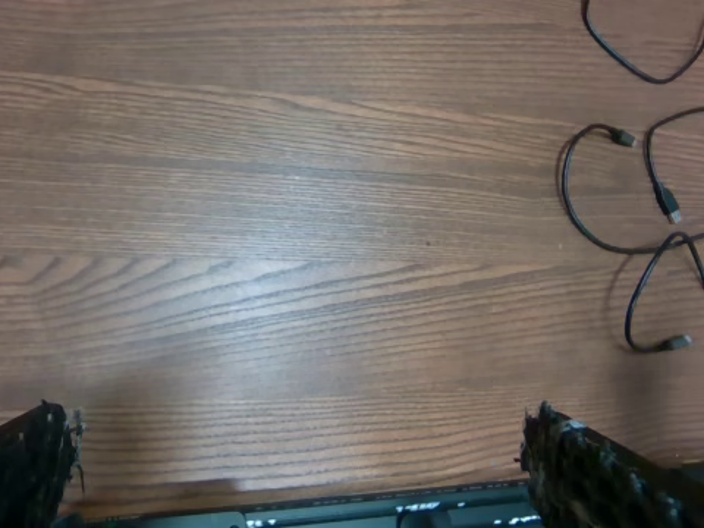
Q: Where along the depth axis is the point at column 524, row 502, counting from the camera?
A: Roughly 44.4 centimetres from the viewpoint.
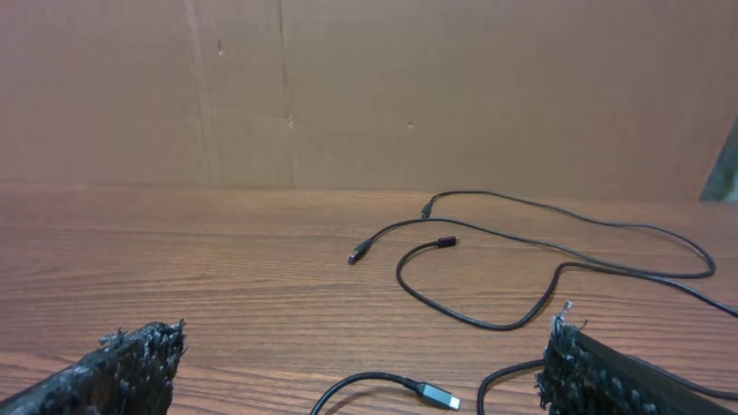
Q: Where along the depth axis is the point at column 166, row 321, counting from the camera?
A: Roughly 36.0 centimetres from the viewpoint.
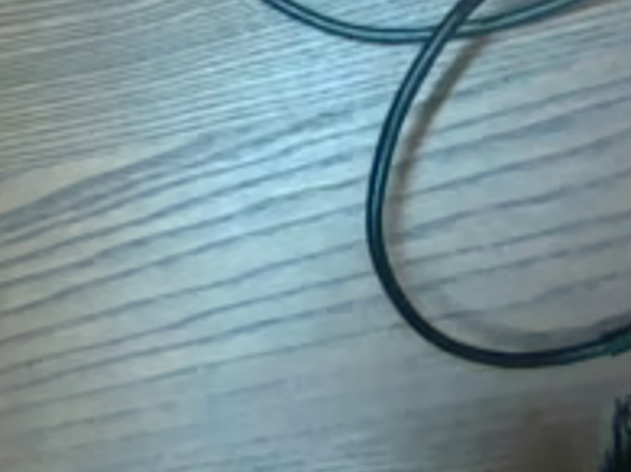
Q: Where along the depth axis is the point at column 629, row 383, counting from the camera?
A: Roughly 35.7 centimetres from the viewpoint.
